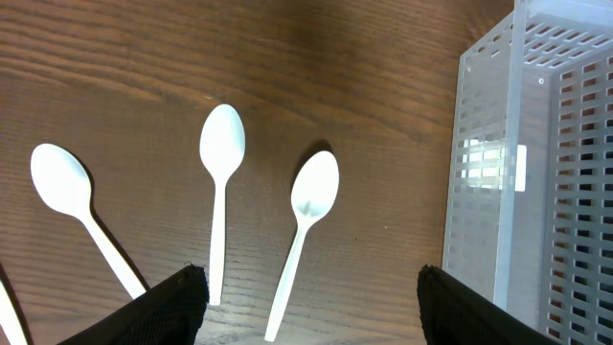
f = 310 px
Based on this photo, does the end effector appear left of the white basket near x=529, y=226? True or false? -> true
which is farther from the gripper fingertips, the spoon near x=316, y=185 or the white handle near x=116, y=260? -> the white handle
